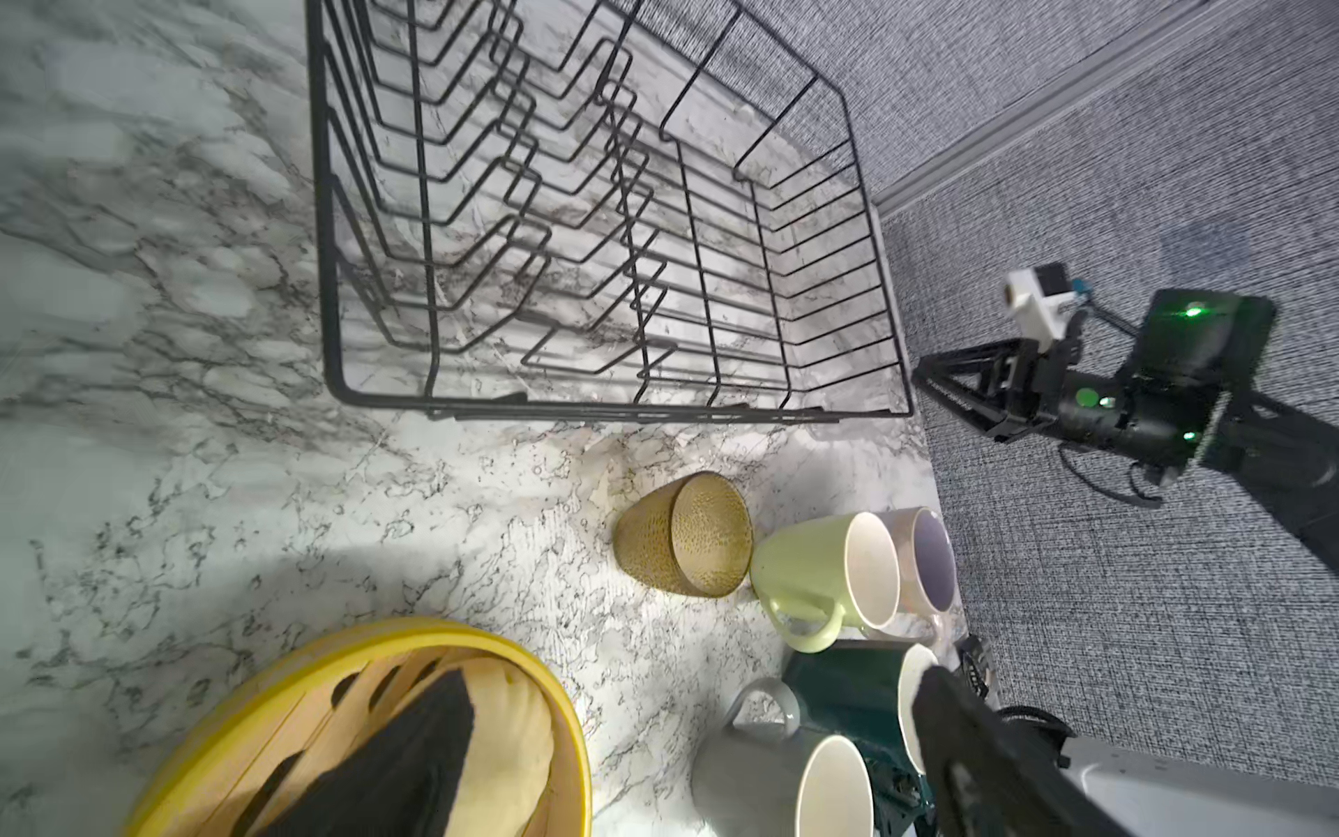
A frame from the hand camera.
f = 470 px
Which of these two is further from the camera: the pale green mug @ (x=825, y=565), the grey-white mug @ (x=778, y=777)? The pale green mug.
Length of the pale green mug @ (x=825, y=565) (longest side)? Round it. 12 cm.
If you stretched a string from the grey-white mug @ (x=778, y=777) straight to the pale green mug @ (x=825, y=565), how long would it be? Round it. 13 cm.
